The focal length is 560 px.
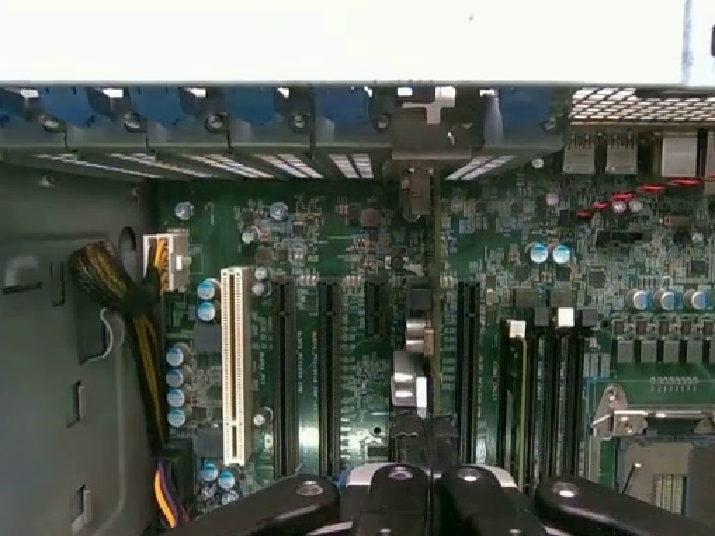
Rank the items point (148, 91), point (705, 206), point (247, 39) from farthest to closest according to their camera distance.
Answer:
point (705, 206) → point (148, 91) → point (247, 39)

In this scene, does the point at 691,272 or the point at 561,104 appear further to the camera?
the point at 691,272

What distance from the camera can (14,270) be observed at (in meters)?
0.17

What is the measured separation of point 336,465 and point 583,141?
0.18 meters

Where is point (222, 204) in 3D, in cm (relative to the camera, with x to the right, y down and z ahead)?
(-5.9, -2.8, 24.8)

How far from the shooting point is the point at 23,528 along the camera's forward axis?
0.17 m

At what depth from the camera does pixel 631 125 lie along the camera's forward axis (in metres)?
0.20

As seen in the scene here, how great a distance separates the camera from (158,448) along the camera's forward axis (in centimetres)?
25.5

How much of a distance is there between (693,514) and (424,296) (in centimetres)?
18.2

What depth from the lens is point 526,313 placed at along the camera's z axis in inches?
9.67

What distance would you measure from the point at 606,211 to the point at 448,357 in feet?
0.31

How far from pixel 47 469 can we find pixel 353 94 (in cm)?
15.4

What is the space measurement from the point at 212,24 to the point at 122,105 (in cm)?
5.3

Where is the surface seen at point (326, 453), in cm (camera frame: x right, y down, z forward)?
(-1.4, 8.5, 25.3)

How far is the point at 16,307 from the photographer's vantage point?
0.544ft

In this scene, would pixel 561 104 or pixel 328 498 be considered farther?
pixel 561 104

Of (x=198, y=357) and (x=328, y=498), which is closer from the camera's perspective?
(x=328, y=498)

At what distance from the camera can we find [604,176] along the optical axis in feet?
0.78

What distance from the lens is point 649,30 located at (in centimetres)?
9.1

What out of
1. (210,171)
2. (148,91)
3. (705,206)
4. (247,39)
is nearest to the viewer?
(247,39)

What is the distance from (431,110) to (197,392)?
0.18 metres

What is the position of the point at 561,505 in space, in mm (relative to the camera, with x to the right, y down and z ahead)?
(36, 42, 94)

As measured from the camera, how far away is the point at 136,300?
192mm
